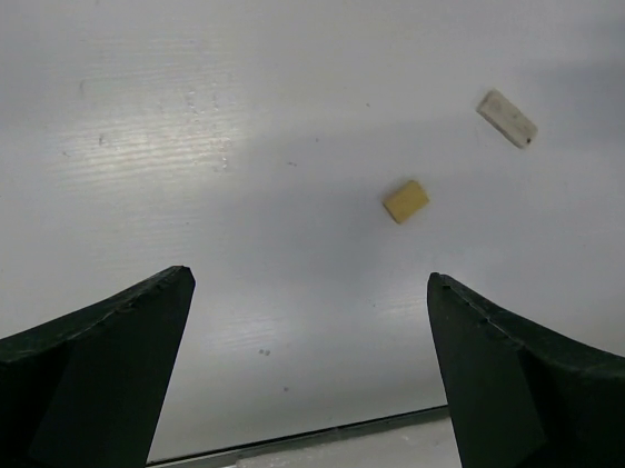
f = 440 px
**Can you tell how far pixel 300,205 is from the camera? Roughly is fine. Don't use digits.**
thirty-six centimetres

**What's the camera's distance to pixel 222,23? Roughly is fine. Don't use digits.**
thirty-two centimetres

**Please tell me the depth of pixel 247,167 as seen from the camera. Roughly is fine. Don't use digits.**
thirty-four centimetres

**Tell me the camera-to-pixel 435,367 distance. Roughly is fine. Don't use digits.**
forty centimetres

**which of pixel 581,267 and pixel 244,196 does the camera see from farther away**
pixel 581,267

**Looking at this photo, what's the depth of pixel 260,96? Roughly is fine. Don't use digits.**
thirty-four centimetres

